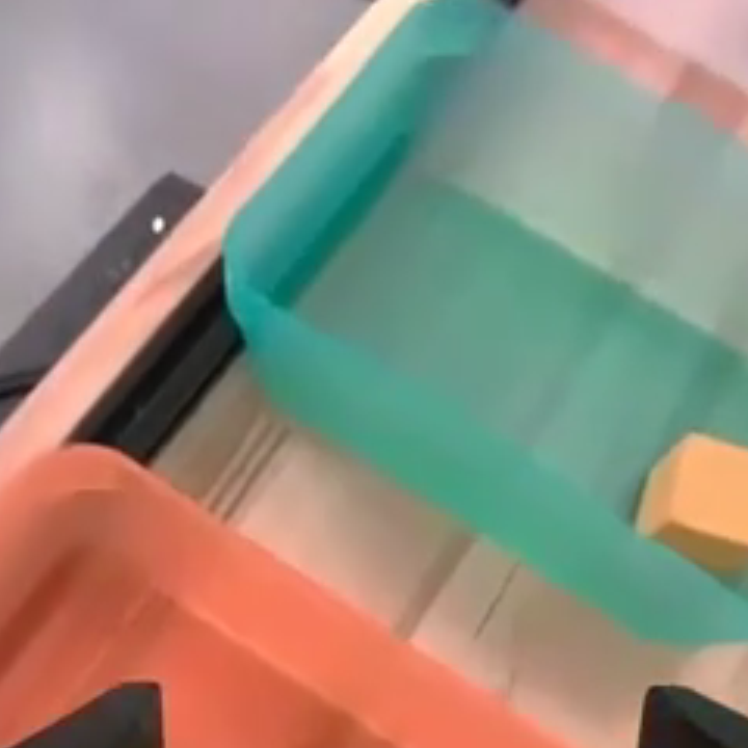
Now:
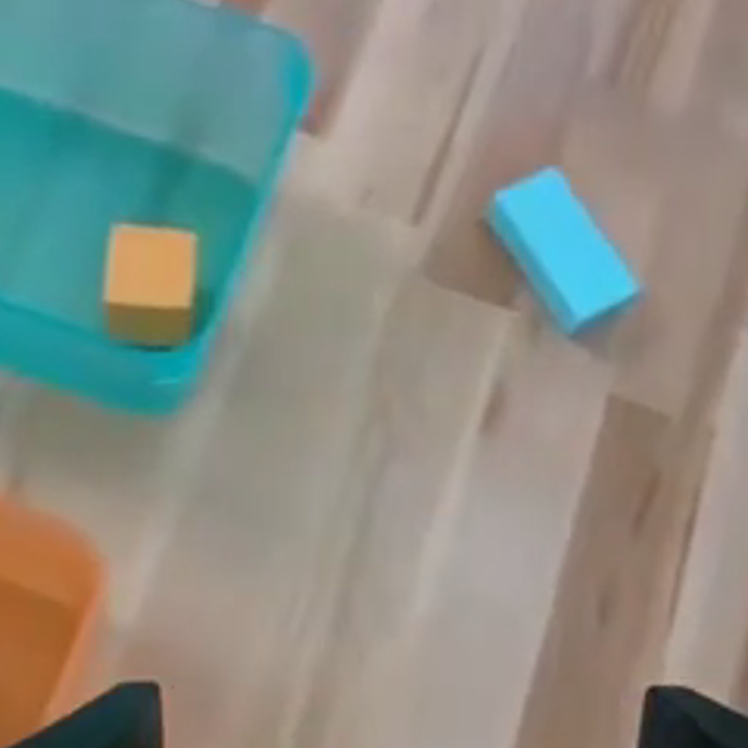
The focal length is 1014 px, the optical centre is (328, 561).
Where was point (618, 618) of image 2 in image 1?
out of view
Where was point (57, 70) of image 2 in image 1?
[617, 230]
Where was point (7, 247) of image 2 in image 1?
[535, 414]
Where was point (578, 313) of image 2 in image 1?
out of view
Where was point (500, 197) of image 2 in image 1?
out of view
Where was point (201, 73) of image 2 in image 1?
out of view
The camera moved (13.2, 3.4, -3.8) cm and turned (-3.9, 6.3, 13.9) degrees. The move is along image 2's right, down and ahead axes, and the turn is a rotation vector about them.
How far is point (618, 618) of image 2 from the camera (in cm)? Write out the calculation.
In image 1: out of view, so can't triangulate
Depth by eye ~ 35.7 cm
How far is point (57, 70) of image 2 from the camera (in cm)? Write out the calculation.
In image 1: (617, 230)
Lens distortion: small
Corrected for the turn = (617, 230) rotated by (3.9, -6.3, -13.9) degrees = (411, 113)
Shift in x = 411 - 57 = 354 px
Pixels from centre = 411 - 328 = 83 px
Depth = (focal length * move right - pixels from centre * move ahead) / shift = (1014 * 13.2 - 83 * (-3.8)) / 354 = (13384.8 - (-315.4)) / 354 = 13700.2 / 354 = 38.7 cm
